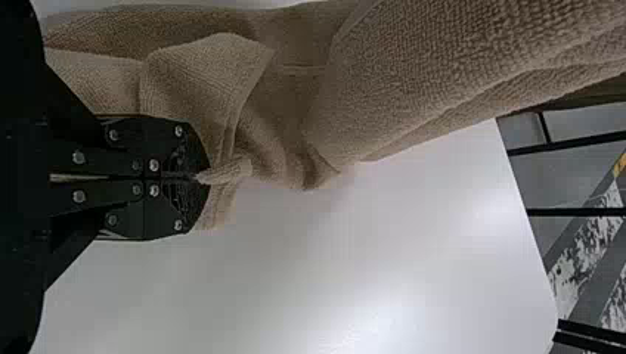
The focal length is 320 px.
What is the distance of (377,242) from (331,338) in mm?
111

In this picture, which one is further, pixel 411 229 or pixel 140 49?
pixel 411 229

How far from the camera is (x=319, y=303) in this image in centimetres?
31.2

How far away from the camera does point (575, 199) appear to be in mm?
2725

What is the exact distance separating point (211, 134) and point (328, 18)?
6.25 inches

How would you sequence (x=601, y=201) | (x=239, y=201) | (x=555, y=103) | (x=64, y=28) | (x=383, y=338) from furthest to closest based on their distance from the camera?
(x=601, y=201)
(x=555, y=103)
(x=383, y=338)
(x=239, y=201)
(x=64, y=28)

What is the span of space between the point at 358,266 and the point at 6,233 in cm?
29.4

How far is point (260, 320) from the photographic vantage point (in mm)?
280

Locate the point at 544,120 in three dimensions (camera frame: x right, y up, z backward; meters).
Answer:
(1.750, 0.429, -2.457)

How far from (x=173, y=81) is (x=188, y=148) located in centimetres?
4.7

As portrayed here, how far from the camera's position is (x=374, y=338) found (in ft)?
1.11

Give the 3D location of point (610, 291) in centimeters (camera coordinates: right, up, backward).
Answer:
(256.2, -101.4, -278.9)

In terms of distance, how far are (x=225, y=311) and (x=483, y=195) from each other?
39.2 centimetres

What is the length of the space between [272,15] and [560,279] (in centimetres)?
287.2

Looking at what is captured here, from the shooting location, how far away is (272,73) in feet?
0.95

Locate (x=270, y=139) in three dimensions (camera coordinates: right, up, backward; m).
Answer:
(-0.036, 0.028, -0.250)

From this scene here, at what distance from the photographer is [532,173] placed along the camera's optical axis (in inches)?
94.21

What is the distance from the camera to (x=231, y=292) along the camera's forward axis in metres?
0.27

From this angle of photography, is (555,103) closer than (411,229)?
No

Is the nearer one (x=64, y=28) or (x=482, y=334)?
(x=64, y=28)

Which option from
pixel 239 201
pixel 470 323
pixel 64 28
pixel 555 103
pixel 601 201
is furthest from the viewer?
pixel 601 201

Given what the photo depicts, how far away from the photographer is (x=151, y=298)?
0.24 m

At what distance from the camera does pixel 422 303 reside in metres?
0.38
